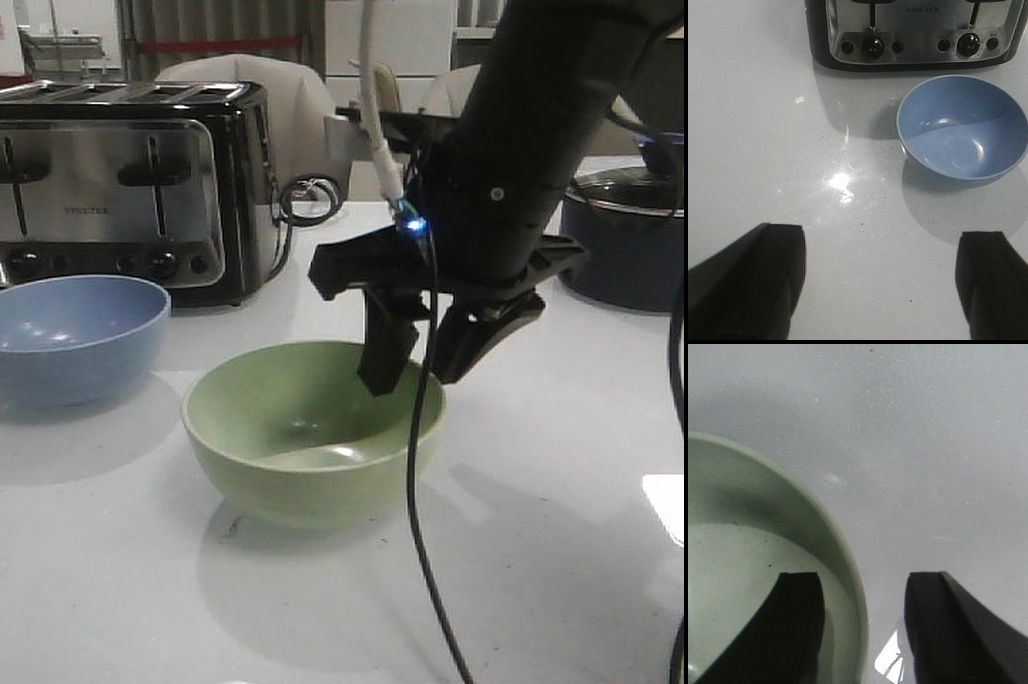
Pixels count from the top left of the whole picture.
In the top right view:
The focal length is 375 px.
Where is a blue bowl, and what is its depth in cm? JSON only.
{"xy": [964, 129], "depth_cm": 43.7}
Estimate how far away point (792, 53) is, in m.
0.513
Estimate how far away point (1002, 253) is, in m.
0.100
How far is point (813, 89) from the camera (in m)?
0.477
